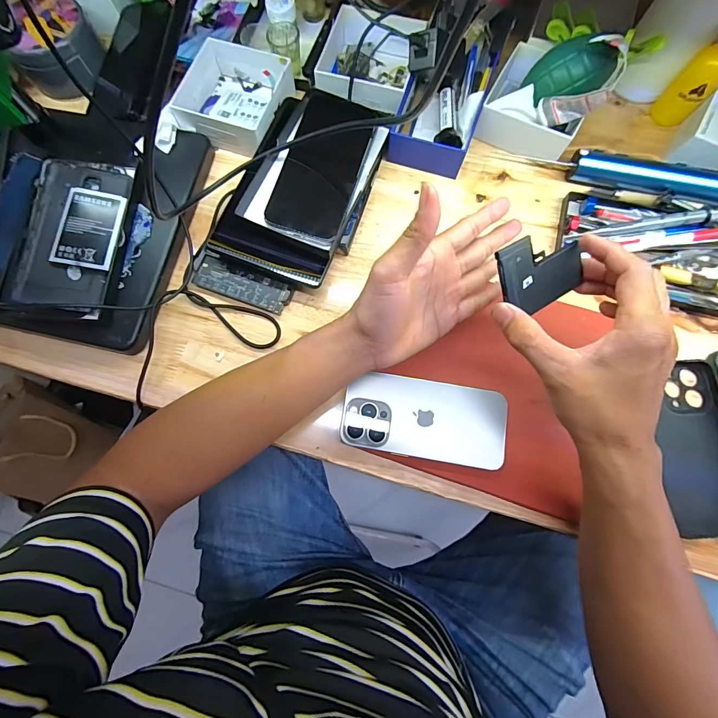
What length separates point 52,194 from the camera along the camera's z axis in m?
0.34

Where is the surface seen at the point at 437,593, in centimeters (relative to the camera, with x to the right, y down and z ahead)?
(9.5, 28.9, 48.0)

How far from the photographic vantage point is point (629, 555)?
263 millimetres

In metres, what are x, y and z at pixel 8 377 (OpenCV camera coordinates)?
(-0.710, 0.036, 0.704)

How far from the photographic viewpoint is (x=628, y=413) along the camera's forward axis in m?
0.24

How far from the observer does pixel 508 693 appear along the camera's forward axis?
1.434 feet

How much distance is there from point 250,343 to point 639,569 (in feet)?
1.14

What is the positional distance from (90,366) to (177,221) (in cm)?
17.2

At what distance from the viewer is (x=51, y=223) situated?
13.03 inches

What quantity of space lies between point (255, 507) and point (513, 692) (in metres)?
0.35

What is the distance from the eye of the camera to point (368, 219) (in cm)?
39.5

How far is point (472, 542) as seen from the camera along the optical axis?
54.3 cm

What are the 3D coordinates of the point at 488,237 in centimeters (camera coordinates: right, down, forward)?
(10.5, -10.2, 30.7)

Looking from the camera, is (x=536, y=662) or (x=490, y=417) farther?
(x=536, y=662)

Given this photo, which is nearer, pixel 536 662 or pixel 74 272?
pixel 74 272

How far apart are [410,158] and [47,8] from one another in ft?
1.45

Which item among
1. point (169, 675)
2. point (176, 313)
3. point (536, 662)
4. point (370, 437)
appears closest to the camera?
point (169, 675)

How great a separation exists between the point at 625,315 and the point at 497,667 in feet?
1.38

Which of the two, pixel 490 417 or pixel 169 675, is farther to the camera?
pixel 490 417

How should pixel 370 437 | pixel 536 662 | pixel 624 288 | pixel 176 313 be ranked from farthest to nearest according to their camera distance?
pixel 536 662, pixel 176 313, pixel 370 437, pixel 624 288

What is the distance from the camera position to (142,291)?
1.153 feet

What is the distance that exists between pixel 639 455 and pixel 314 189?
339 millimetres

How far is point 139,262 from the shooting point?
0.36 m
